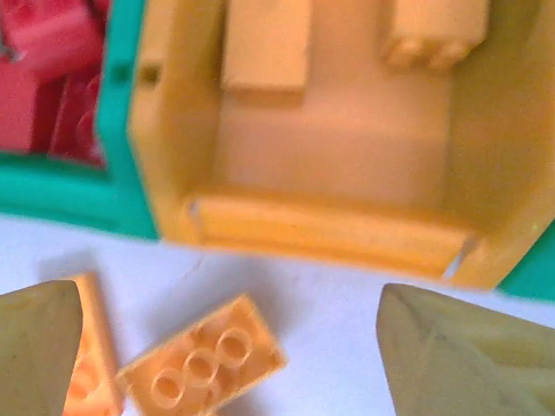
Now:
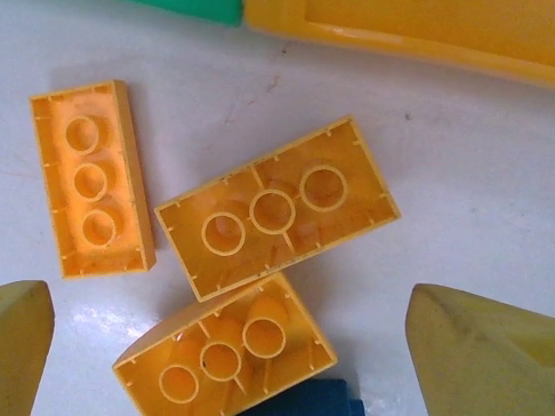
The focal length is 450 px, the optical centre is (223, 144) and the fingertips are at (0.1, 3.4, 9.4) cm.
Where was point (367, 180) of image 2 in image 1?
[261, 339]
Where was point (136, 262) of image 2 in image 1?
[108, 414]
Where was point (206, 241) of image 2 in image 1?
[157, 394]
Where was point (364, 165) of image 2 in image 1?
[258, 328]
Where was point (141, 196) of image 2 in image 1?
[109, 356]
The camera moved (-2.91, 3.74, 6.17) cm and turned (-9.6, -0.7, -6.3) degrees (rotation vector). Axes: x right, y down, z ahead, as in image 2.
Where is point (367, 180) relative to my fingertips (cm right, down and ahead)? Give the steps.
In image 1: (261, 339)
Lens distortion: small
Corrected for the turn = (261, 339) rotated by (9.6, 0.7, 6.3) degrees = (248, 258)
Shift in x = 248 - 367 = -119 px
Pixels from centre = 248 - 223 = 25 px
Depth = (focal length * move right - pixels from centre * move ahead) / shift = (450 * (-2.91) - 25 * 6.17) / (-119) = (-1309.5 - 154.25) / (-119) = -1463.75 / (-119) = 12.3 cm
Right of the camera = (x - centre x) * depth / focal length = (367 - 223) * 12.3 / 450 = 3.9 cm
Down from the camera = (y - centre y) * depth / focal length = (180 - 144) * 12.3 / 450 = 1.0 cm
From the fingertips = (right, down, depth) - fingertips = (3.9, 1.0, 12.3) - (0.1, 3.4, 9.4) = (3.8, -2.4, 2.9) cm
Between the fingers? no
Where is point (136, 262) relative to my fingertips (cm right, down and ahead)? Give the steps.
In image 1: (108, 414)
Lens distortion: small
Corrected for the turn = (108, 414) rotated by (9.6, 0.7, 6.3) degrees = (100, 307)
Shift in y = 307 - 262 = 45 px
Pixels from centre = 307 - 144 = 163 px
Depth = (focal length * move down - pixels from centre * move ahead) / shift = (450 * 3.74 - 163 * 6.17) / 45 = (1683 - 1005.71) / 45 = 677.29 / 45 = 15.1 cm
Right of the camera = (x - centre x) * depth / focal length = (136 - 223) * 15.1 / 450 = -2.9 cm
Down from the camera = (y - centre y) * depth / focal length = (262 - 144) * 15.1 / 450 = 4.0 cm
From the fingertips = (right, down, depth) - fingertips = (-2.9, 4.0, 15.1) - (0.1, 3.4, 9.4) = (-3.0, 0.6, 5.7) cm
Between the fingers? no
